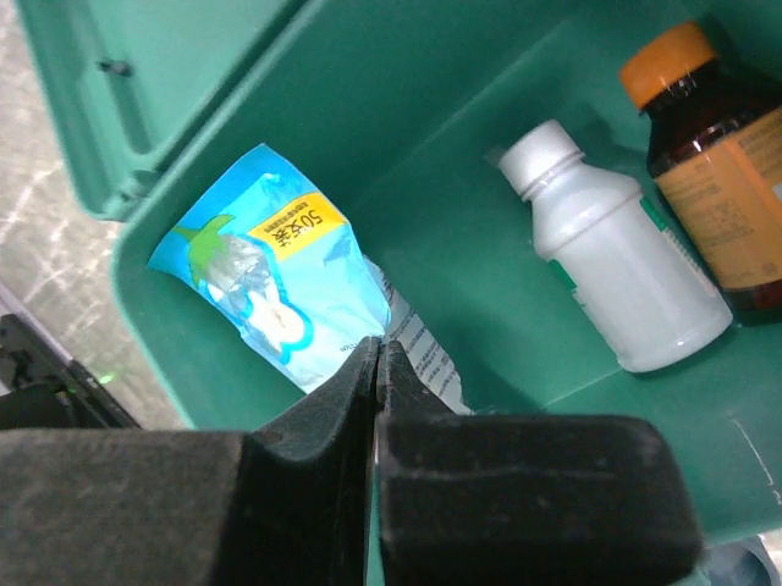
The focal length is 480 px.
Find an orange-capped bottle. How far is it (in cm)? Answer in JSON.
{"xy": [715, 145], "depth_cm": 15.2}
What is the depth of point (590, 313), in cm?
18.7
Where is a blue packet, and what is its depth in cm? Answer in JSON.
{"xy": [264, 247], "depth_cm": 14.8}
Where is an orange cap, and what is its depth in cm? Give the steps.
Location: (682, 48)
Edge pixels: (651, 42), (676, 80)
Span in the image = √((676 - 651)² + (80 - 42)²) = 45 px
Physical span ≈ 1.5 cm
Depth = focal length · physical span / span in the image = 480 · 1.5 / 45 = 16.0 cm
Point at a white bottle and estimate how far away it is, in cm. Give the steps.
Location: (644, 293)
Edge pixels: (527, 135), (688, 355)
Span in the image = √((688 - 527)² + (355 - 135)²) = 273 px
Physical span ≈ 9.8 cm
Depth = focal length · physical span / span in the image = 480 · 9.8 / 273 = 17.2 cm
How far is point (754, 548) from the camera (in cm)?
11.3
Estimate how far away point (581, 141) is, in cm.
20.8
